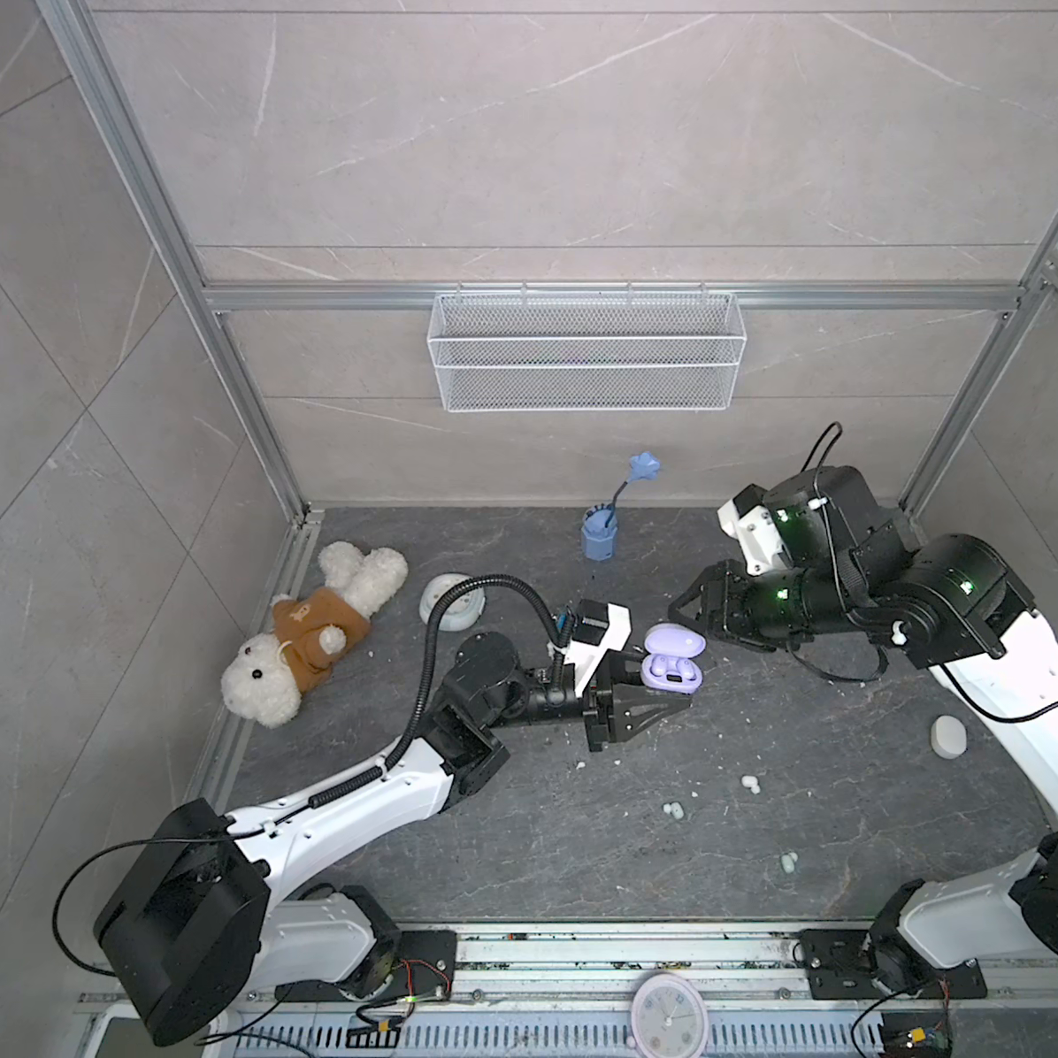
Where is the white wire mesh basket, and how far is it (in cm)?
(567, 360), 89.8 cm
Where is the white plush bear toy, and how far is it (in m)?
(360, 582), 0.986 m
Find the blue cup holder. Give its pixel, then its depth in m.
(601, 522), 1.088 m
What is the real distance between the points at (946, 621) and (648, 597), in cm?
70.6
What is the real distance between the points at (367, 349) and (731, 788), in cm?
85.3
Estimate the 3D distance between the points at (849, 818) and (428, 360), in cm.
84.2
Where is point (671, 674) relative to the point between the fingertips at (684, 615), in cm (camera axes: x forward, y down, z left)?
-2.4, 5.5, 1.6
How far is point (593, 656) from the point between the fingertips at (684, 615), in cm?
11.5
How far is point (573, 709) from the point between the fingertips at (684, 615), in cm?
14.4
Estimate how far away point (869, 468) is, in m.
1.215
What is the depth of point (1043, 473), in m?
0.940
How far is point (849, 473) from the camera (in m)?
0.457
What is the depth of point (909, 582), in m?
0.413
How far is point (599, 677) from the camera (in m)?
0.617
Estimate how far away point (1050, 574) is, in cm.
93.3
